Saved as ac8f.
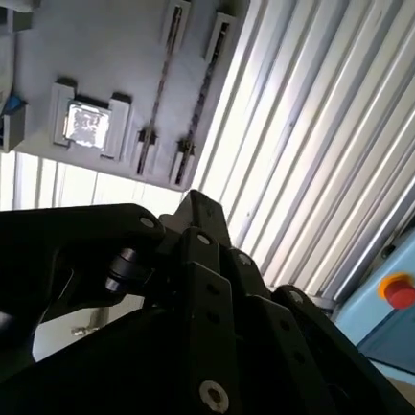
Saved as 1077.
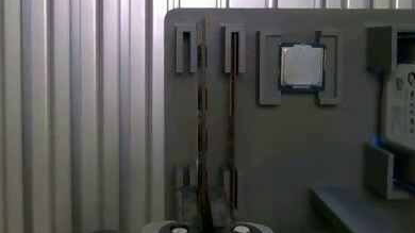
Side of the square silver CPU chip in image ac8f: left.
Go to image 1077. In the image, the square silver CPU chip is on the right.
